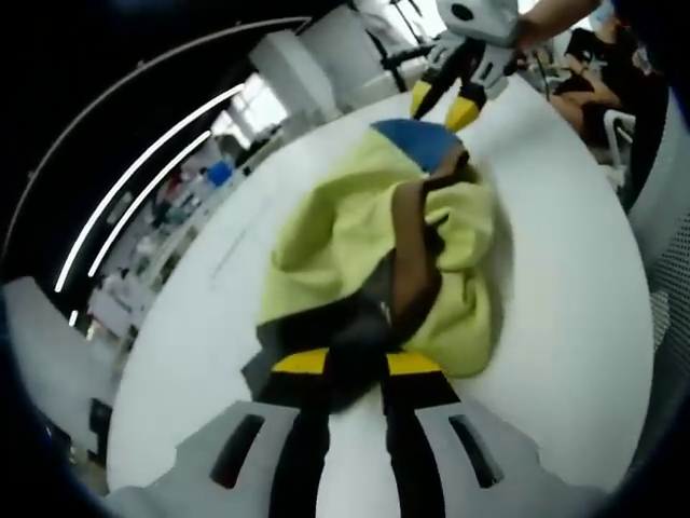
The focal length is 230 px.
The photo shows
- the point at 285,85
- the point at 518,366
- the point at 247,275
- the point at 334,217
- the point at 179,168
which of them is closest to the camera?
the point at 518,366

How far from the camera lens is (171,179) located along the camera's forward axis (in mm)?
4202

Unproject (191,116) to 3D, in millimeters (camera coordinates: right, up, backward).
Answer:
(-3590, 3029, -3383)

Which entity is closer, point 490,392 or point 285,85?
point 490,392

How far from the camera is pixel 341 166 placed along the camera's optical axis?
0.162 metres

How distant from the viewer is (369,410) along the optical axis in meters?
0.110

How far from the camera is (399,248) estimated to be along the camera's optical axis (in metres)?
0.117

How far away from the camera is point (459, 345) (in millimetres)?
97

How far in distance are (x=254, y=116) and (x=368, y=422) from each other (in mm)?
5968

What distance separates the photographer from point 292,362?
0.097m

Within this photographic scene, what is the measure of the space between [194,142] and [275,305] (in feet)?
21.939

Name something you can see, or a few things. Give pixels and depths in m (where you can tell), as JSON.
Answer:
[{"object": "crumpled garment", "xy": [345, 227], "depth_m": 0.146}, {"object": "white table", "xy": [561, 281]}]

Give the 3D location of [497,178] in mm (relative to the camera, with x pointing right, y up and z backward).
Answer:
(131, 69, -172)

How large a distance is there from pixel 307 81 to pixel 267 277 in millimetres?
4384

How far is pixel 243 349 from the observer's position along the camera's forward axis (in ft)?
0.658

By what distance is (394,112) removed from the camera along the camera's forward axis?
0.468 meters

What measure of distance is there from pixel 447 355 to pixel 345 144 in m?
0.476

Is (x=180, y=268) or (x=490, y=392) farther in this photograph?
(x=180, y=268)
